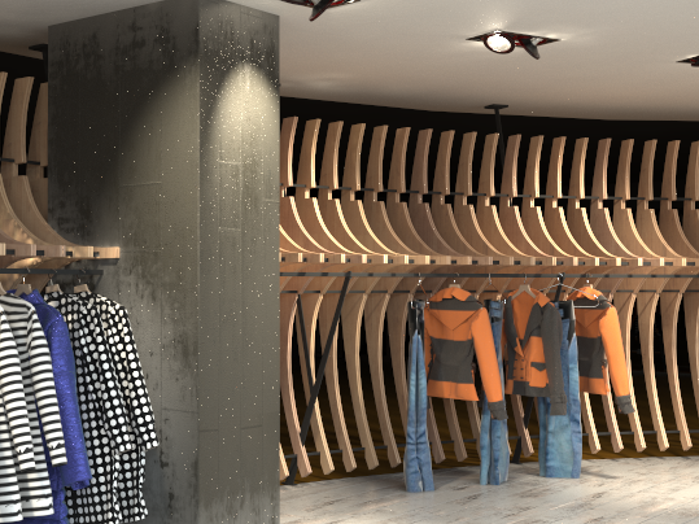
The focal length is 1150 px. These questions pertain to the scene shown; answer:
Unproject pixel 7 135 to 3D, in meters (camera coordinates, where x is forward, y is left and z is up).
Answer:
(6.30, 1.92, 0.71)

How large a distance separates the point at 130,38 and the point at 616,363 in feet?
13.9

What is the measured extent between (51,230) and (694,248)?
218 inches

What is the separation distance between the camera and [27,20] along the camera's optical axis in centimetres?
601

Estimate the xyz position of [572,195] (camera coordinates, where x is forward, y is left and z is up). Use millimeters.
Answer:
(9322, -1754, 529)

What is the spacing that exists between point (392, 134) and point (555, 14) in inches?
226

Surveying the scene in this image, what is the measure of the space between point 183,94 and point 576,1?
202 centimetres

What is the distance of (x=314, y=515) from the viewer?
6.79 metres

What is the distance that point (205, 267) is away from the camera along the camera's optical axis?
18.2 feet

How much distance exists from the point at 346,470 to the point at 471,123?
438 centimetres

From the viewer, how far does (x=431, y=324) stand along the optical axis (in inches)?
319

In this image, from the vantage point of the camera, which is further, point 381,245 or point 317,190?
point 317,190

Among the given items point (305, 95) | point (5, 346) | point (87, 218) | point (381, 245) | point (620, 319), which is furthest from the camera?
point (620, 319)

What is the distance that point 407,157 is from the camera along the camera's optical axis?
553 inches

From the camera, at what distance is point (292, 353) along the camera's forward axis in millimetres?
21561

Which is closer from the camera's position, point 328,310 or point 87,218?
point 87,218

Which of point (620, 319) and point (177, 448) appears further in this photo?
point (620, 319)

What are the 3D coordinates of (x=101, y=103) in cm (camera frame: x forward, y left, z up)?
(591, 129, 83)

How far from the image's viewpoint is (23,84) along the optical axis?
20.4 feet

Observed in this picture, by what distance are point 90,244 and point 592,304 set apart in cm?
397

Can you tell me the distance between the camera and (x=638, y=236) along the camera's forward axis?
921cm

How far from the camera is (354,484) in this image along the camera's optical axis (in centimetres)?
788

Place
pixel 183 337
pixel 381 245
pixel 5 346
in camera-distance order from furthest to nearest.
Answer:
pixel 381 245 > pixel 183 337 > pixel 5 346
